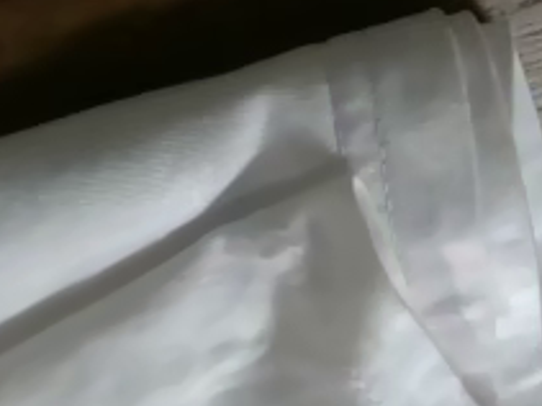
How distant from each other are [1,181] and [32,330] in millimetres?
29

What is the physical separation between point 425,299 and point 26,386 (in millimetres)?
70

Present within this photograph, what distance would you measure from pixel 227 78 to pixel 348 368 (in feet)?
0.175

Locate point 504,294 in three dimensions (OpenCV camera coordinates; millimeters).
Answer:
(39, 15, 141)

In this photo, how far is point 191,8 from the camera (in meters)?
0.135

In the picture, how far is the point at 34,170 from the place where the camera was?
5.18 inches

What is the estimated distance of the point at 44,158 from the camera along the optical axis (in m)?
0.132

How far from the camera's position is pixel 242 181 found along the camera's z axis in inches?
5.25

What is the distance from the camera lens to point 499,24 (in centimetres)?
13.2

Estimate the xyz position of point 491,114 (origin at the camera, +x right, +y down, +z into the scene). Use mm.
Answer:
(33, -13, 127)

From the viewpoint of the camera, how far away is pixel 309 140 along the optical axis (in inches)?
5.09

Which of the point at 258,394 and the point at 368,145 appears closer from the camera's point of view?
the point at 368,145

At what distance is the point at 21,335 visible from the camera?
0.146 m

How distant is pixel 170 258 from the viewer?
0.457ft

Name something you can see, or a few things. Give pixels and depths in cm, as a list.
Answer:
- shirt [191,384]: 14.7 cm

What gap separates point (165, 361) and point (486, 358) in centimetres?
5.6
